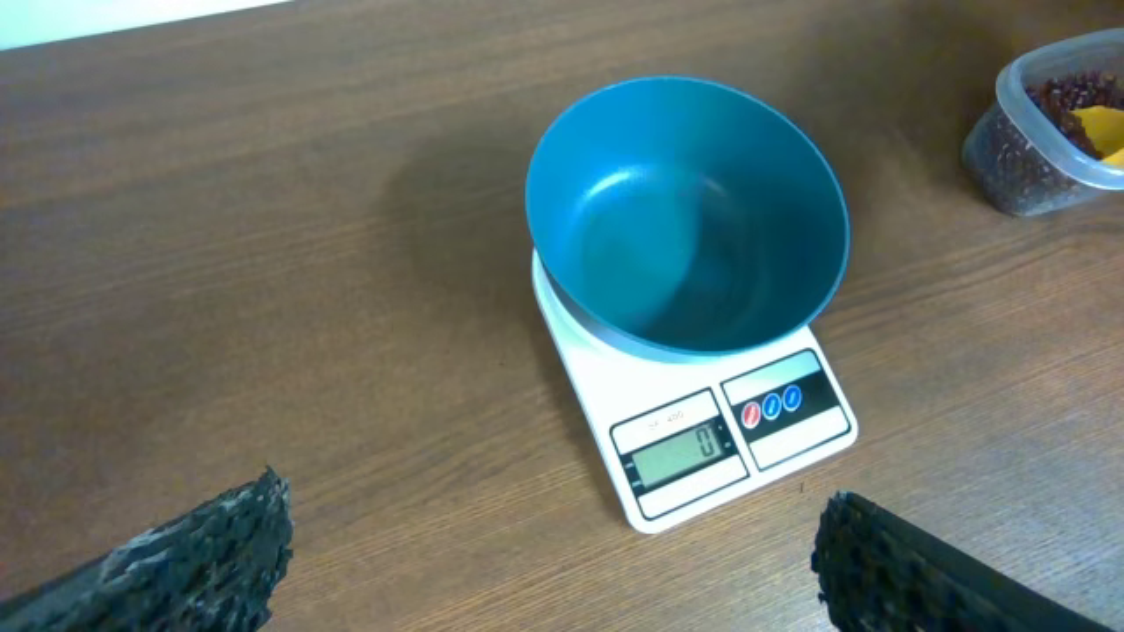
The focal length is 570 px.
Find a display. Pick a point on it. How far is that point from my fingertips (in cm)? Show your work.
Where the fingertips would meet: at (557, 518), depth ≈ 9.5 cm
Display: at (685, 450), depth ≈ 32.7 cm
Ahead = object depth - fingertip depth = 32.7 - 9.5 = 23.2 cm
Right of the fingertips ≈ 7.1 cm
Down from the fingertips ≈ 4.3 cm
Straight-line distance = √(ahead² + right² + down²) = √(23.2² + 7.1² + 4.3²) = 24.6 cm
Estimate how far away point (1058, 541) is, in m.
0.342
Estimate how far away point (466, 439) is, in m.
0.336
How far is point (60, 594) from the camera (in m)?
0.059
